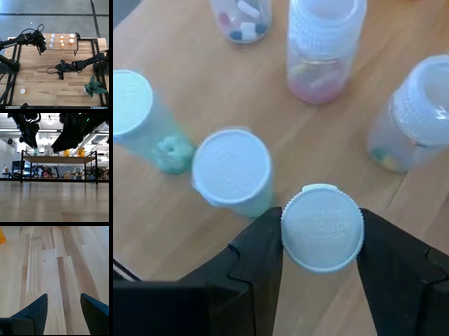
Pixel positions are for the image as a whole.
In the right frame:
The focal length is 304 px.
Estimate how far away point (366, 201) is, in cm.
16.2
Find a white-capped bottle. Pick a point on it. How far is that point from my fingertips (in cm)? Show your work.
Where the fingertips would meet: at (324, 223), depth ≈ 11.0 cm
White-capped bottle: at (321, 227), depth ≈ 9.1 cm
Forward = object depth - fingertip depth = 9.1 - 11.0 = -1.9 cm
Right of the fingertips ≈ -0.3 cm
Down from the fingertips ≈ -0.2 cm
Distance = √(forward² + right² + down²) = √((-1.9)² + (-0.3)² + (-0.2)²) = 1.9 cm
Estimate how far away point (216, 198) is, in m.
0.10
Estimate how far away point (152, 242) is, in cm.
15.5
